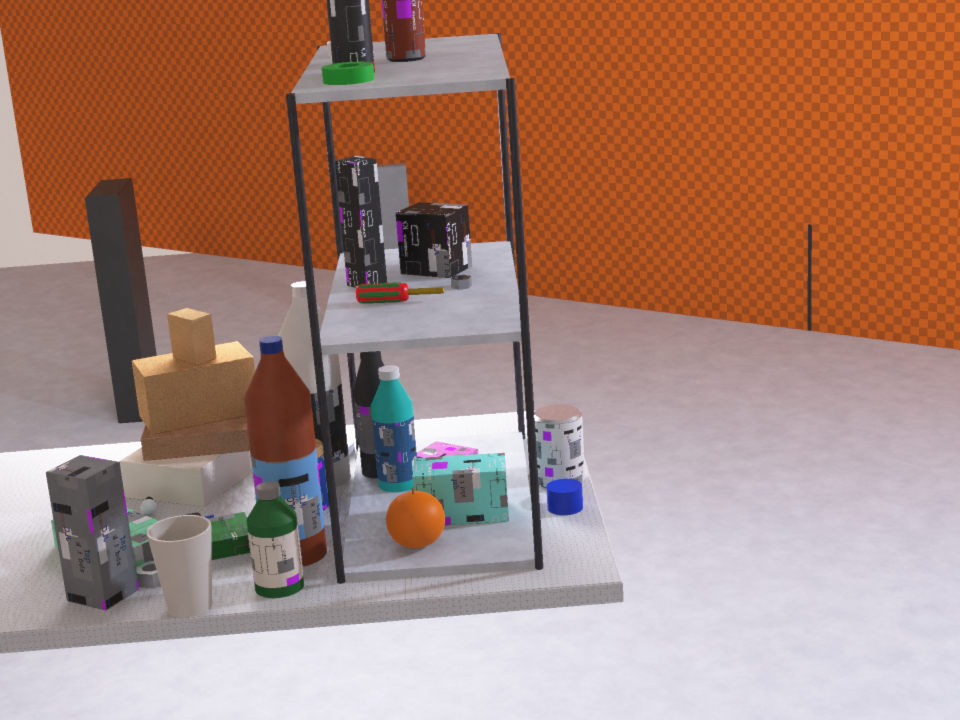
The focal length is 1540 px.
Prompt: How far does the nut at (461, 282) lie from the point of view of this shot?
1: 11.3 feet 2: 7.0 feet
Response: 2

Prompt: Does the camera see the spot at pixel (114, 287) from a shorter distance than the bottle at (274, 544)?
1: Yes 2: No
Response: 2

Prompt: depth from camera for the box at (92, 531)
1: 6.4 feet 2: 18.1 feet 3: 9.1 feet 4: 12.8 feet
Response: 1

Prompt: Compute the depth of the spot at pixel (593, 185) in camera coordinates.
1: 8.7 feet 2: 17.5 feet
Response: 2

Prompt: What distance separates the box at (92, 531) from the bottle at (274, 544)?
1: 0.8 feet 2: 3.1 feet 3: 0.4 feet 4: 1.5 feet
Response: 1

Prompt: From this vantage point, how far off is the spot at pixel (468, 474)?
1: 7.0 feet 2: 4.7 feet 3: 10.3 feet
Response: 1

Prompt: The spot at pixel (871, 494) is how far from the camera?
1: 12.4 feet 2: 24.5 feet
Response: 1

